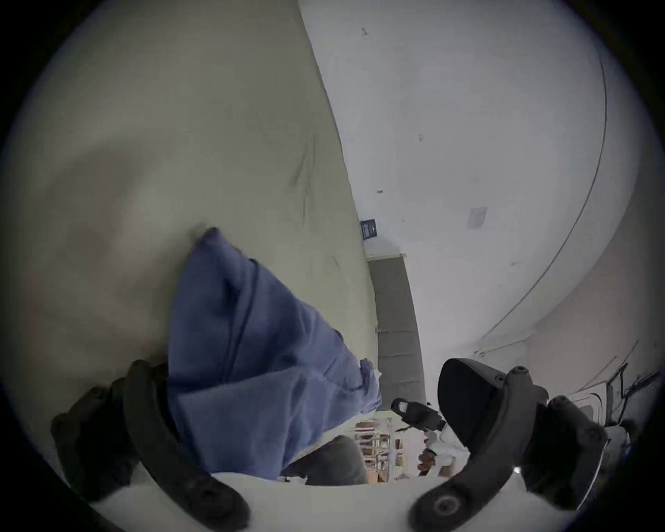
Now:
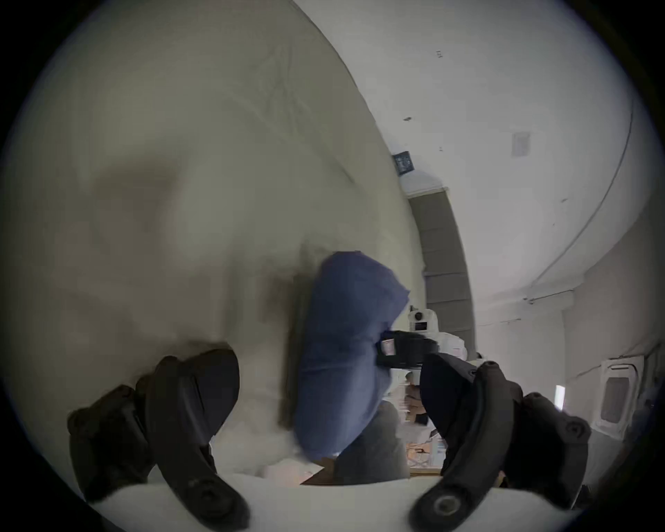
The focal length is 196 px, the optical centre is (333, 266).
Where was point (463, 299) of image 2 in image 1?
[412, 354]
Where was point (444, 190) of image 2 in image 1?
[401, 256]
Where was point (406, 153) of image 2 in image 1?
[373, 221]
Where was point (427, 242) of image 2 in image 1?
[382, 302]
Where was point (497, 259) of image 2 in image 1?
[448, 317]
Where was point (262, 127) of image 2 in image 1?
[297, 234]
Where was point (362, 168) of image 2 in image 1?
[341, 247]
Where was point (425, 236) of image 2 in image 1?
[380, 296]
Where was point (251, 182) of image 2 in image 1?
[293, 279]
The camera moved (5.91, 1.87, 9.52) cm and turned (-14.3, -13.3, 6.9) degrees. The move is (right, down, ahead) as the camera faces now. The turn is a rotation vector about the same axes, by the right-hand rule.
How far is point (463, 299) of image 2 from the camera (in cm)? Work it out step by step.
Same point in image 1: (412, 354)
Lens distortion: too large to triangulate
Depth: about 89.3 cm
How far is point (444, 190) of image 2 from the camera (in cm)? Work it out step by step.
Same point in image 1: (401, 256)
Lens distortion: too large to triangulate
Depth: about 120.9 cm
